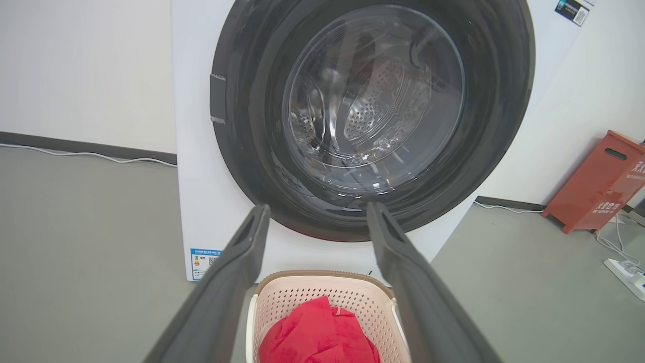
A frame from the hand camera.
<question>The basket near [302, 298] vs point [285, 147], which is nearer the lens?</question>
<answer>Point [285, 147] is closer to the camera.</answer>
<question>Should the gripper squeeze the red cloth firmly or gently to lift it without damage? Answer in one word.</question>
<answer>Gently</answer>
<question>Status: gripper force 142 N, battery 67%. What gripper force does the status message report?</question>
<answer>The reported gripper force is 142 N.</answer>
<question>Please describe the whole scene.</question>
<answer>A white front-loading washing machine with a round, dark-rimmed door stands on a grey floor against a pale wall. In front of it is a light-coloured basket with red fabric inside, between two dark gripper fingers. A red box-like object and some white cables are off to the right.</answer>
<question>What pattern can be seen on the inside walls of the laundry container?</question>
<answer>It has rows of small holes.</answer>
